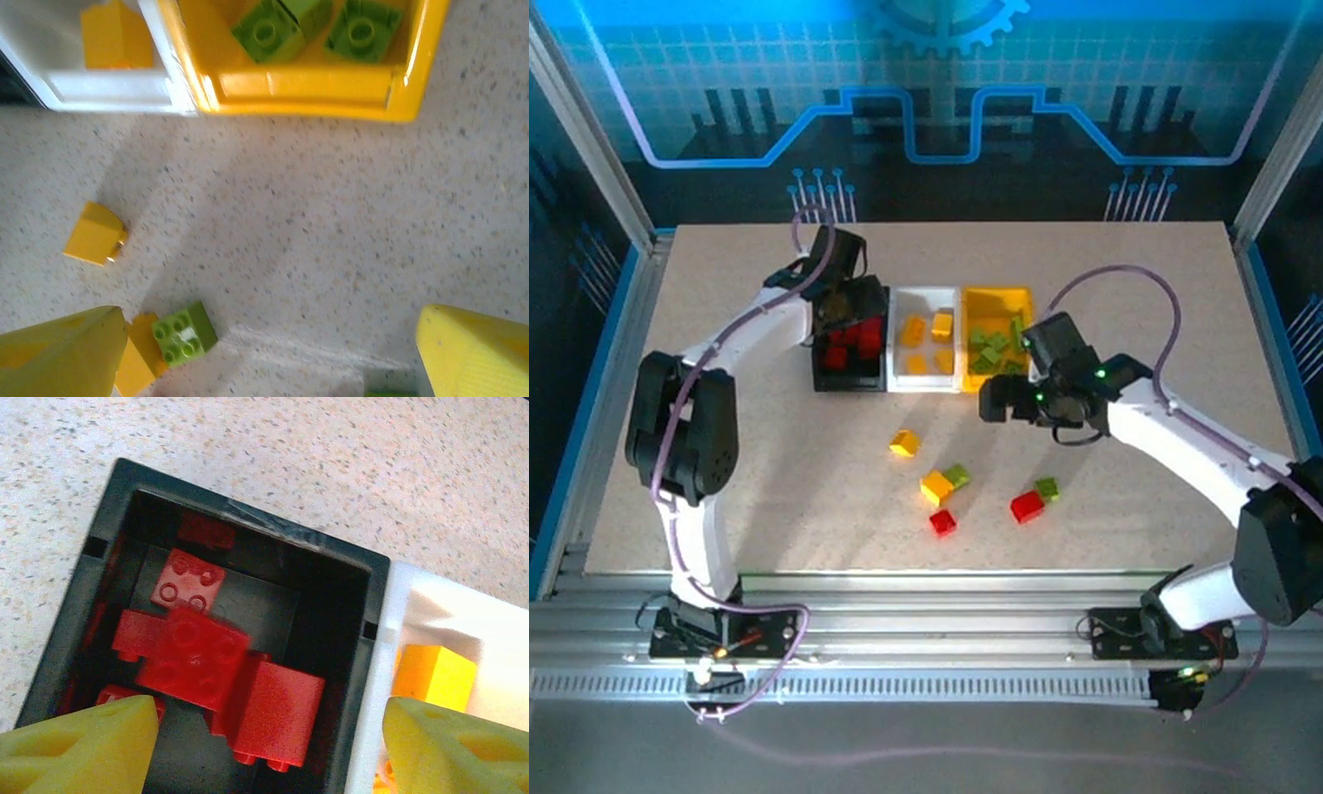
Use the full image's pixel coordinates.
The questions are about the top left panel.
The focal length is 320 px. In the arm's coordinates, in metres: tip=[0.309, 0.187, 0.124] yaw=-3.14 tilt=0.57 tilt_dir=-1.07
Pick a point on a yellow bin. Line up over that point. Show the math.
Yellow bin: pixel (305, 87)
Going straight down, the gripper lands at: (323, 262)
Gap right in the picture ≈ -0.002 m
Gap up in the picture ≈ 0.095 m
Picture right, in the arm's axes = (cos(yaw), sin(yaw)) = (cos(-3.14), sin(-3.14)) = (-1.000, -0.002)
Picture up, in the arm's axes = (-sin(yaw), cos(yaw)) = (0.002, -1.000)
Move = gap right × picture right + gap up × picture up = -0.002 × (-1.000, -0.002) + 0.095 × (0.002, -1.000) = (0.002, -0.095) m
Target = tip + move = (0.309, 0.187) + (0.002, -0.095) = (0.311, 0.092) m
Distance to move = √(0.002² + (-0.095)²) = 0.095 m
Lined up before the move (within 0.02 m)? 0.095 ≥ 0.02, so no
